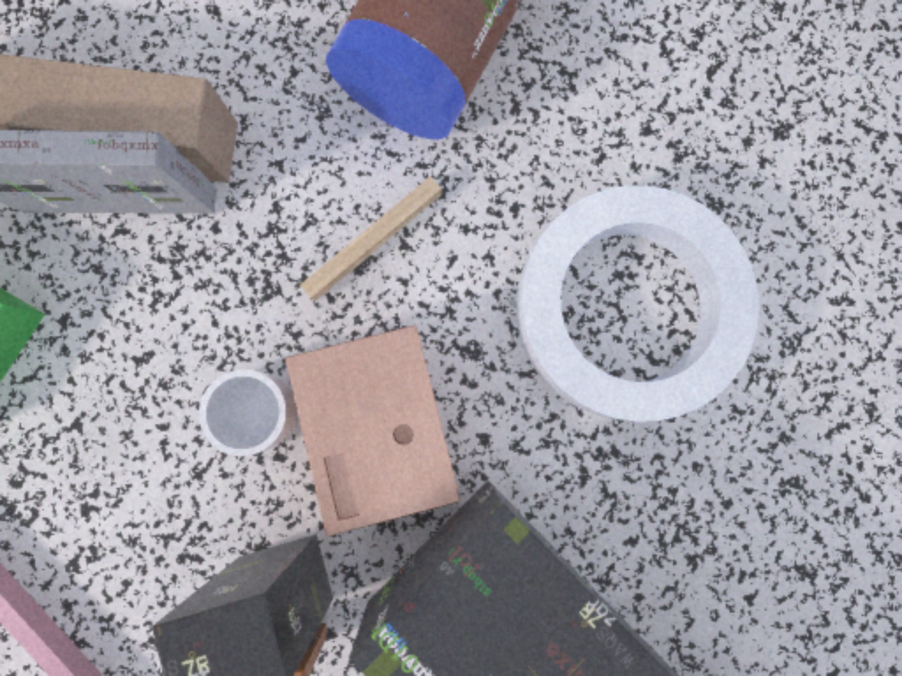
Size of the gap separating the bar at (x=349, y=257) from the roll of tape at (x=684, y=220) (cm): 5
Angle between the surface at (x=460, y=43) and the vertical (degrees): 45
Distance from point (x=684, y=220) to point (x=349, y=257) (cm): 16
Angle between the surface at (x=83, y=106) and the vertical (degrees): 90
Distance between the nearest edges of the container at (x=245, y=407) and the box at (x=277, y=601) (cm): 5
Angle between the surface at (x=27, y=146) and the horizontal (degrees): 0
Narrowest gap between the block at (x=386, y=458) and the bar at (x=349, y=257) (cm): 3
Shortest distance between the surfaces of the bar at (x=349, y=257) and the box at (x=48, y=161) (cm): 6
